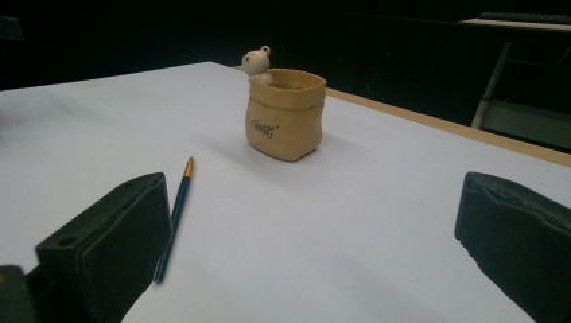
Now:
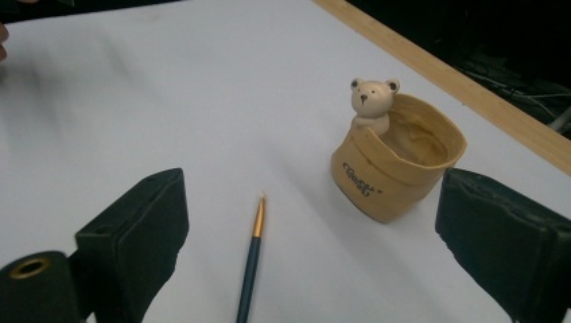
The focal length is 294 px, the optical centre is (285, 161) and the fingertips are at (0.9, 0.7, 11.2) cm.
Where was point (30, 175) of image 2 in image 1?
out of view
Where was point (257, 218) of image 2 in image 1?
[187, 167]
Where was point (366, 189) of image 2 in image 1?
[269, 130]
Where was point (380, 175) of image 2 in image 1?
[273, 111]
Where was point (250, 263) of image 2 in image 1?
[180, 192]
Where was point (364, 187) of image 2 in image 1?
[267, 130]
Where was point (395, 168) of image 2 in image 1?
[279, 99]
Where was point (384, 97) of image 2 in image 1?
[261, 57]
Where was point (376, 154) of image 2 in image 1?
[264, 94]
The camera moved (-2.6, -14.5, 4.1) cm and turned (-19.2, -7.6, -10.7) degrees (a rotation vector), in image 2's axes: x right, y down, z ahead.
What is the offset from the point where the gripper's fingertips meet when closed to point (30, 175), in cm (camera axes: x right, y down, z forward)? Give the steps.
Match in image 1: out of view, so can't triangulate
Depth: about 24.4 cm
Right of the camera: about -21.4 cm
Down from the camera: about 1.2 cm
From the fingertips = (right, down, depth) - fingertips = (-21.4, 1.2, 24.4) - (0.9, 0.7, 11.2) = (-22.3, 0.5, 13.2) cm
Would closing now pinch that exact spot? no
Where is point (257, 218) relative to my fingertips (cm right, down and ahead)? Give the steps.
Match in image 1: (187, 167)
Lens distortion: small
Without the rotation = (187, 167) rotated by (19.2, 7.6, 10.7) degrees = (234, 52)
Disparity in y = 52 - 218 = -166 px
Pixels from centre = 52 - 161 = -109 px
Depth = (focal length * move down - pixels from centre * move ahead) / disparity = (294 * (-14.5) - (-109) * 4.1) / (-166) = (-4263 - (-446.9)) / (-166) = -3816.1 / (-166) = 23.0 cm
Right of the camera = (x - centre x) * depth / focal length = (257 - 285) * 23.0 / 294 = -2.2 cm
Down from the camera = (y - centre y) * depth / focal length = (218 - 161) * 23.0 / 294 = 4.5 cm
From the fingertips = (right, down, depth) - fingertips = (-2.2, 4.5, 23.0) - (0.9, 0.7, 11.2) = (-3.1, 3.8, 11.8) cm
Would closing now pinch that exact spot? no
